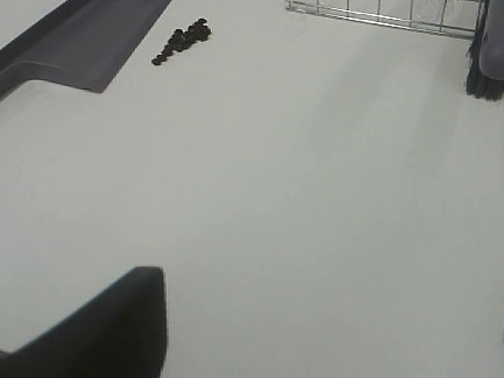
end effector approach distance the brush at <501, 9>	34 centimeters.
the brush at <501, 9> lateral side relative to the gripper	Right.
